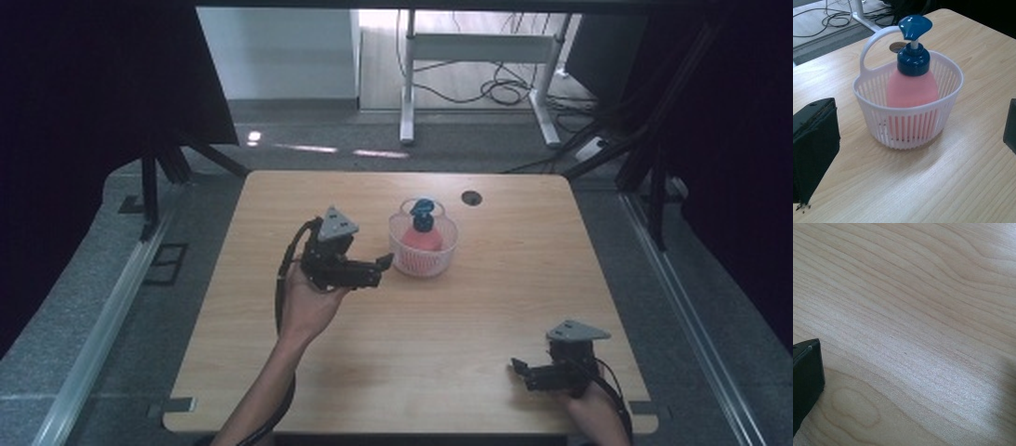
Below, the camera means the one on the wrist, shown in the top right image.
Input: For the log: distance between pixel <962, 91> and the pink pump bottle near <914, 85>? A rough figure will do. Write numbers in words.
Output: Eighteen centimetres.
Input: Please compare the pink pump bottle near <914, 85> and pixel <963, 107> and say which is nearer to the camera.
Output: The pink pump bottle near <914, 85>.
Input: Is pixel <901, 179> nearer than 60 centimetres to the camera or not? Reply YES or NO.
Output: YES.
Input: What's the range from the camera to pixel <906, 33>? A rough figure will do. Write numbers in words.
Output: Eighteen centimetres.
Input: From the camera, how far is pixel <962, 91>? A rough figure will do. Write numbers in words.
Output: Thirty-eight centimetres.
Input: How far does pixel <881, 26> lie from the point of view of this shot? A rough figure will do. Write numbers in words.
Output: One hundred eighty-three centimetres.
Input: Find the distance between pixel <892, 39> and the camera. A rough figure will do. Write numbers in words.
Output: Fifty centimetres.
Input: In this picture, how far from the camera is pixel <1007, 91>? A rough figure will do. Write numbers in words.
Output: Thirty-eight centimetres.
